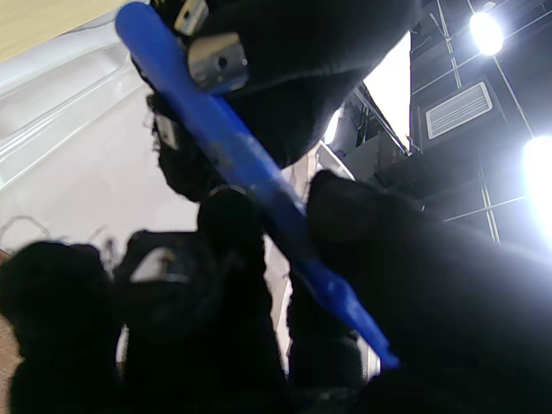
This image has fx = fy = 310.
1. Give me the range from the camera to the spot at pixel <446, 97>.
3.69 metres.
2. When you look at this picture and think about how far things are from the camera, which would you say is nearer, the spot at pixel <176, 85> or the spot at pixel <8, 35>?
The spot at pixel <176, 85>.
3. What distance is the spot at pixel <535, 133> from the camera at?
3.01 metres.
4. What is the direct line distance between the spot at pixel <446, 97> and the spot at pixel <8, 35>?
4.09 metres.
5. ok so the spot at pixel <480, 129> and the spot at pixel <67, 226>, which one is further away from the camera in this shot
The spot at pixel <480, 129>.
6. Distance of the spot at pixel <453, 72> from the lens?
4.07 metres.
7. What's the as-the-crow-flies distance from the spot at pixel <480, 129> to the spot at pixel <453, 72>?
1.31 metres.
